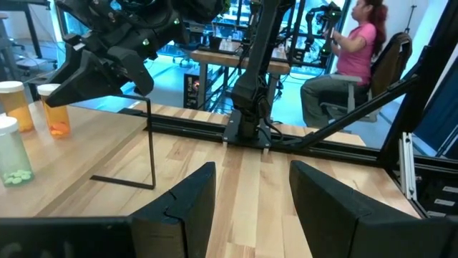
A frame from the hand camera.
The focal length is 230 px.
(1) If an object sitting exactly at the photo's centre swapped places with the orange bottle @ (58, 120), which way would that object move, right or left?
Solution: Left
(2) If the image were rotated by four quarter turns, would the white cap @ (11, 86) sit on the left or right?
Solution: Left
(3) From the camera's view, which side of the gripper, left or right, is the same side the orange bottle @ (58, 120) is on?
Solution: Left
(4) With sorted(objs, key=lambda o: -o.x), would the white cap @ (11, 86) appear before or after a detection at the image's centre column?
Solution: After
